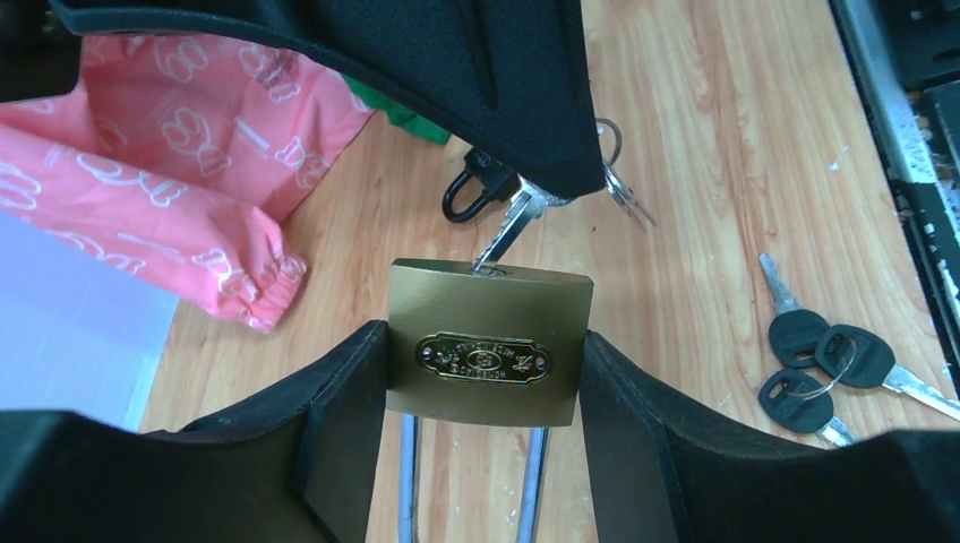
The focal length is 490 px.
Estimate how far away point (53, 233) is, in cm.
36.9
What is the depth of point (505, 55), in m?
0.112
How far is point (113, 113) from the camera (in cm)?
38.9
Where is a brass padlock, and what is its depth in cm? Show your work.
Position in the image: (488, 328)
Opposite edges: (480, 423), (492, 267)
Apparent size = √((492 - 480)² + (423 - 267)²) = 156 px
Real size ≈ 4.4 cm
Distance from the camera = focal length × real size / apparent size = 490 × 4.4 / 156 = 13.8 cm
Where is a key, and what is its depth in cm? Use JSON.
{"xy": [798, 327], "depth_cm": 23.5}
